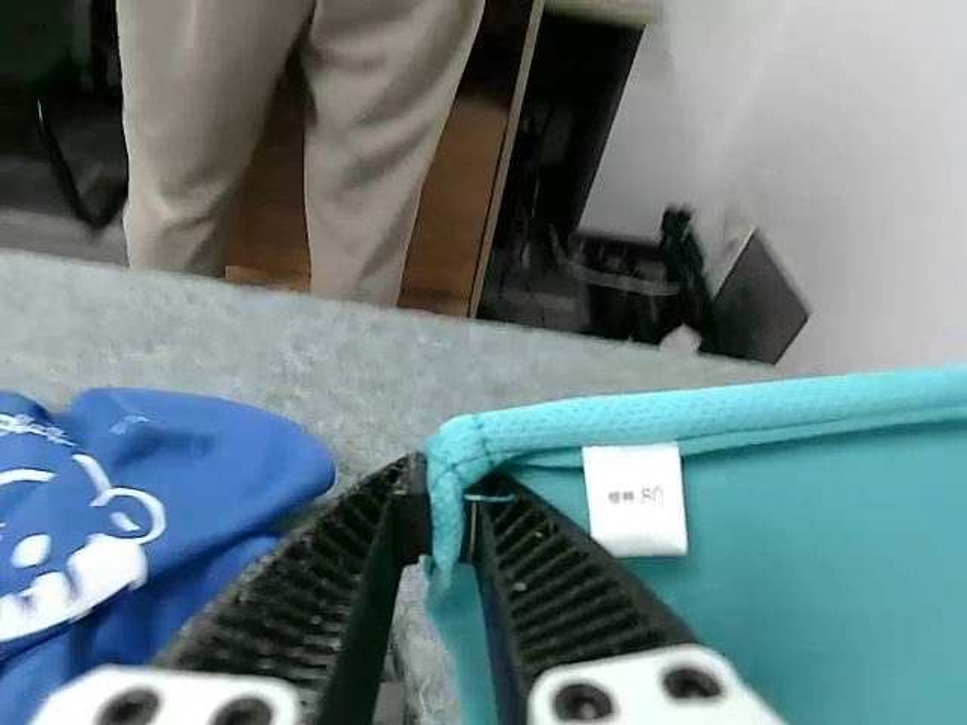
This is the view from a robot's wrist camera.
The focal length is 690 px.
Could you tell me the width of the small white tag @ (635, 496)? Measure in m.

0.018 m

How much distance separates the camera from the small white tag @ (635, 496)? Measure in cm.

12.9 cm

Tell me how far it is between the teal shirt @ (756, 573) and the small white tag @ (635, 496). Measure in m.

0.037 m

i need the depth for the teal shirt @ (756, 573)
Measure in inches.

5.6 in

